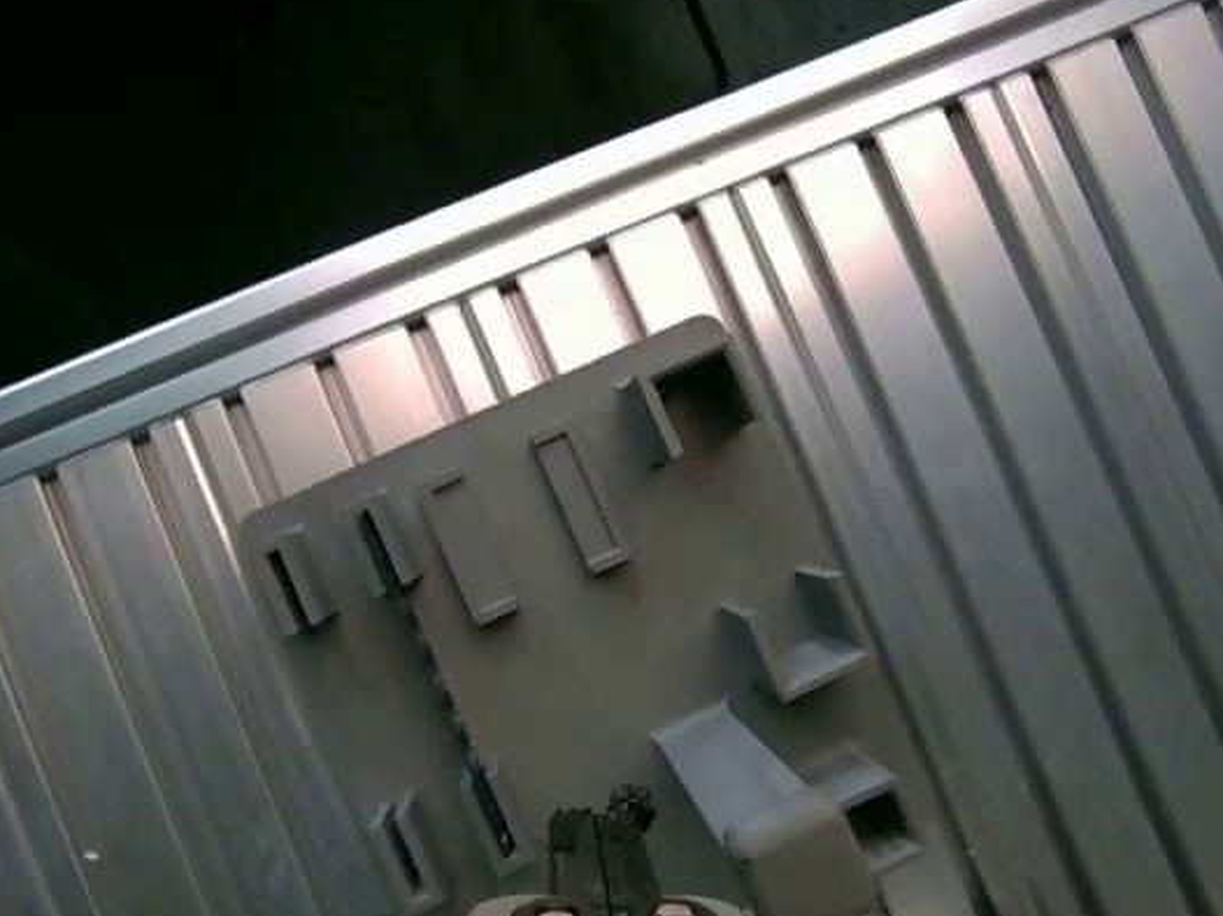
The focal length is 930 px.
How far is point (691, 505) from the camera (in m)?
0.36
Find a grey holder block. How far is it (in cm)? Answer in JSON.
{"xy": [791, 845], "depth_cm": 22.0}
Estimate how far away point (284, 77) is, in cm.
119.3
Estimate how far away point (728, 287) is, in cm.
37.4
